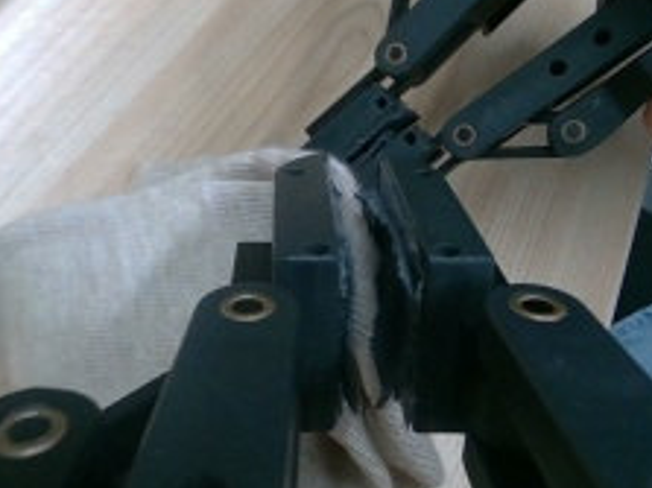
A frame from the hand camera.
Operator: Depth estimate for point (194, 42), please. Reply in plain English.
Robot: The range from the camera to point (194, 42) is 18.2 centimeters.
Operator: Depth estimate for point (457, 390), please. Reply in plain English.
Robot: The range from the camera to point (457, 390) is 8.5 centimeters.
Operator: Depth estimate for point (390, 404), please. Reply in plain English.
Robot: The range from the camera to point (390, 404) is 9.7 centimeters.
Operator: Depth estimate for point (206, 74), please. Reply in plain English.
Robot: The range from the camera to point (206, 74) is 18.0 centimeters.
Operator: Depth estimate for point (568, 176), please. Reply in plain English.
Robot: The range from the camera to point (568, 176) is 21.9 centimeters.
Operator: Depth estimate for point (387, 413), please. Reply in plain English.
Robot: The range from the camera to point (387, 413) is 9.7 centimeters.
